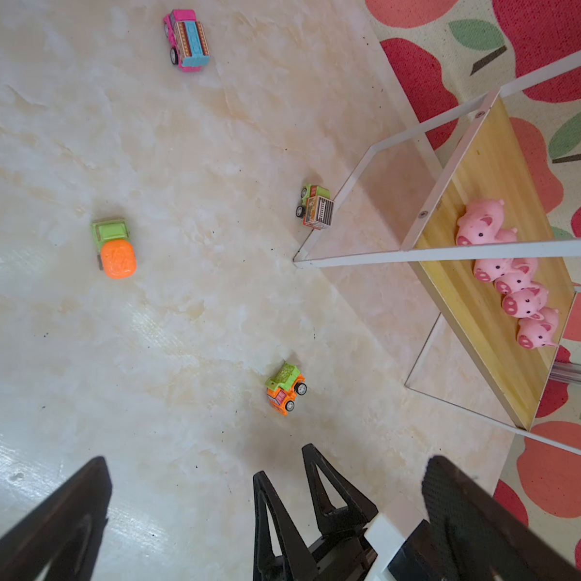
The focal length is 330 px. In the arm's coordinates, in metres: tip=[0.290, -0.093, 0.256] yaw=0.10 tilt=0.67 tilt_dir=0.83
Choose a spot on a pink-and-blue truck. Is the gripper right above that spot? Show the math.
Pink-and-blue truck: pixel (189, 53)
Going straight down, the gripper lands at: (129, 333)
Error right in the picture ≈ 0.048 m
Error up in the picture ≈ 0.237 m
Picture right, in the arm's axes = (cos(yaw), sin(yaw)) = (cos(0.10), sin(0.10)) = (0.995, 0.100)
Picture up, in the arm's axes = (-sin(yaw), cos(yaw)) = (-0.100, 0.995)
Move = error right × picture right + error up × picture up = 0.048 × (0.995, 0.100) + 0.237 × (-0.100, 0.995) = (0.024, 0.241) m
Target = tip + move = (0.290, -0.093) + (0.024, 0.241) = (0.314, 0.148) m
Distance to move = √(0.024² + 0.241²) = 0.242 m
Lined up (within 0.02 m)? 0.242 ≥ 0.02, so no
